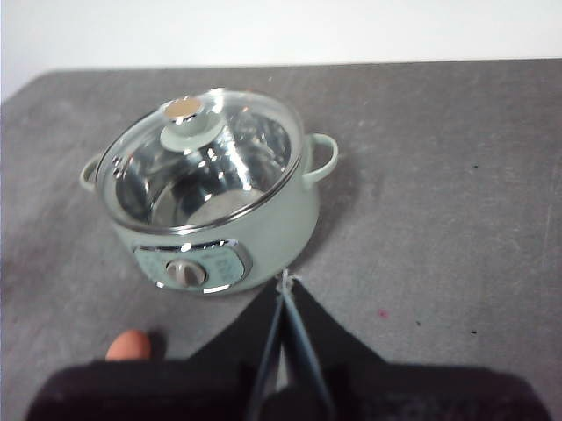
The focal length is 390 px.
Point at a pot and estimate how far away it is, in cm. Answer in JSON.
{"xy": [205, 186], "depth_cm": 56.5}
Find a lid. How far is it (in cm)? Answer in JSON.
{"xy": [162, 161], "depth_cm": 52.5}
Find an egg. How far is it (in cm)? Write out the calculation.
Position in the image: (132, 346)
Edges: (111, 345), (150, 345)
Size in the image = 150 − 111 = 39 px
Physical size ≈ 4.0 cm
Distance from the camera = focal length × physical size / size in the image = 390 × 4.0 / 39 = 40.0 cm
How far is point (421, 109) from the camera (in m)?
0.641
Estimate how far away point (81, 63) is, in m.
0.988
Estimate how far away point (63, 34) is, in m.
0.934
